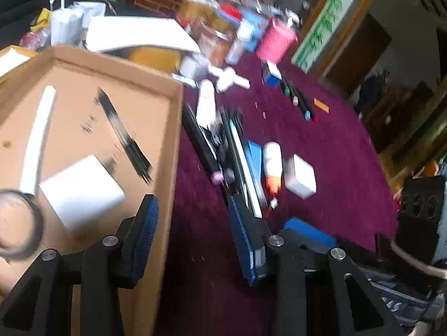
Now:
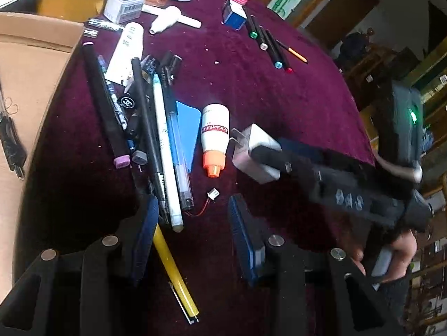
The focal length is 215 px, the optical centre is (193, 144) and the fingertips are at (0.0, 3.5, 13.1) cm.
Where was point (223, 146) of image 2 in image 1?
[279, 172]
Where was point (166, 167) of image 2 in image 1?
[248, 183]
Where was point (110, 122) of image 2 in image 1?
[207, 152]
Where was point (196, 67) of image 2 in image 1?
[251, 118]
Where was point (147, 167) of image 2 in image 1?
[235, 183]
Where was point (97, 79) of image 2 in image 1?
[192, 123]
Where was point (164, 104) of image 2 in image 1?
[241, 141]
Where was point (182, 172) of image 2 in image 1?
[258, 187]
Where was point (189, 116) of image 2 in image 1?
[256, 150]
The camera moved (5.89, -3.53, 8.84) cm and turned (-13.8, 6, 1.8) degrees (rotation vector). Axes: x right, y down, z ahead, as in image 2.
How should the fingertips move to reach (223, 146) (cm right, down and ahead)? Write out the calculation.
Match in image 1: (279, 172)
Lens distortion: too large to triangulate
Depth by eye ≈ 19.8 cm
Right of the camera = (x − centre x) × depth / focal length = (223 − 193) × 19.8 / 215 = 2.8 cm
Down from the camera = (y − centre y) × depth / focal length = (146 − 144) × 19.8 / 215 = 0.2 cm
From the fingertips = (right, down, depth) − fingertips = (2.8, 0.2, 19.8) − (0.0, 3.5, 13.1) = (2.8, -3.3, 6.7) cm
Is that point where the fingertips would close? no
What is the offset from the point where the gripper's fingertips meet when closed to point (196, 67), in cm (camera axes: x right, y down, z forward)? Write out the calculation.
Match in image 1: (251, 118)
Lens distortion: too large to triangulate
Depth by eye ≈ 27.1 cm
Right of the camera ≈ 0.4 cm
Down from the camera ≈ -10.1 cm
From the fingertips = (right, down, depth) − fingertips = (0.4, -10.1, 27.1) − (0.0, 3.5, 13.1) = (0.4, -13.6, 14.0) cm
Is that point where the fingertips would close? no
